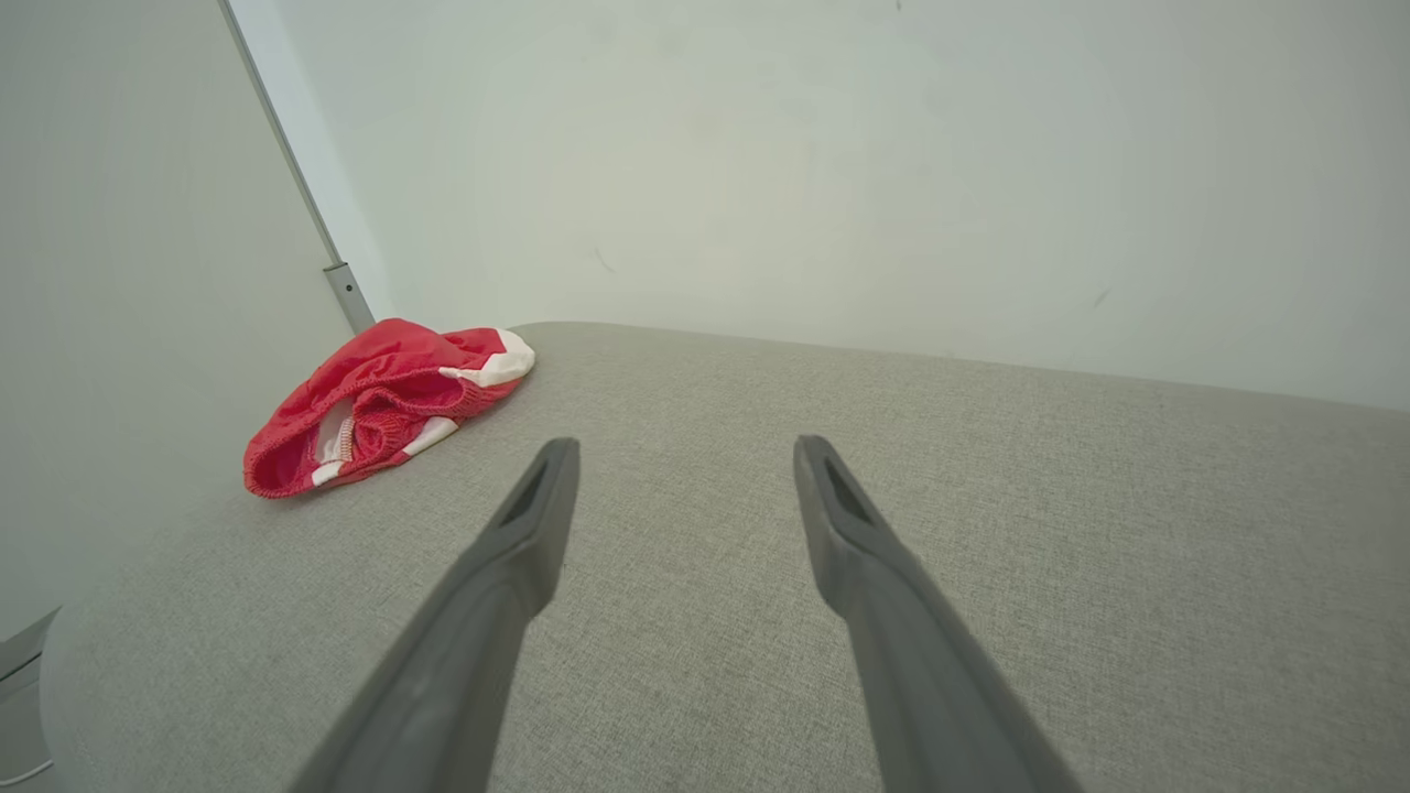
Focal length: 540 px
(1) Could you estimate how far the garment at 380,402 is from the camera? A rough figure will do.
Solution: About 37 cm
